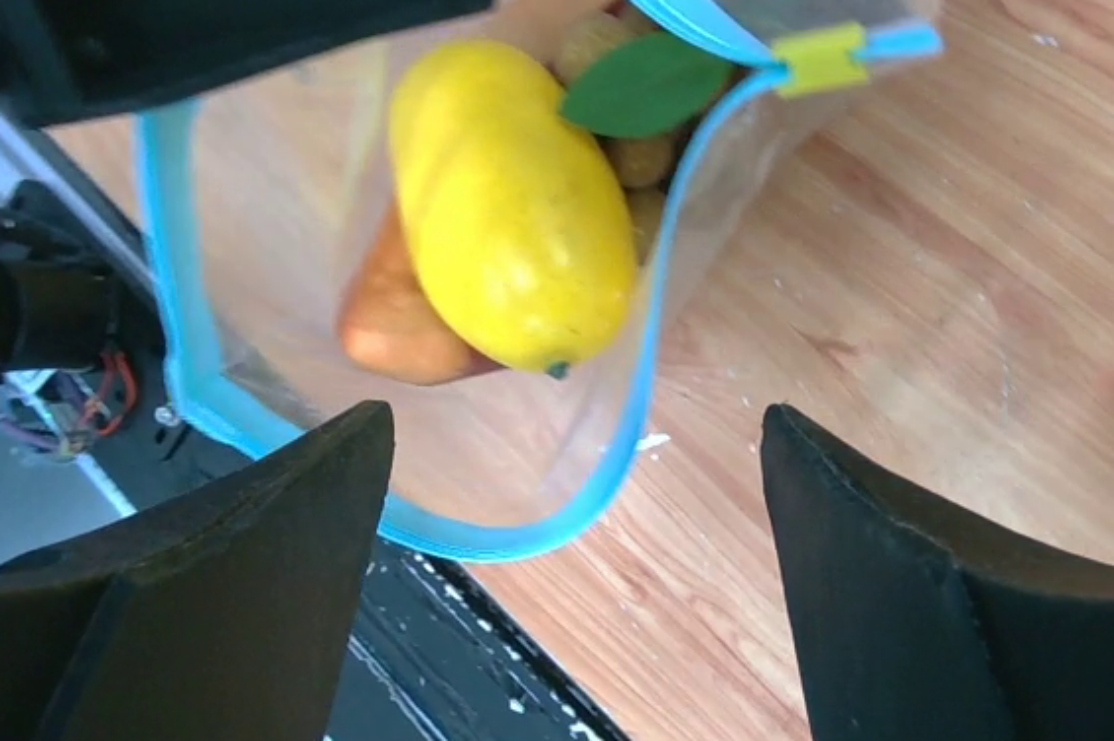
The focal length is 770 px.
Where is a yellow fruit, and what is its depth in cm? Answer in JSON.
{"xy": [509, 196], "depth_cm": 19.7}
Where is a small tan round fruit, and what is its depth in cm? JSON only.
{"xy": [576, 58], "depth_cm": 22.1}
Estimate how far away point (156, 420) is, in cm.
45.1
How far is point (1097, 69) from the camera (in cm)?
29.8
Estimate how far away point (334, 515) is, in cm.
11.8
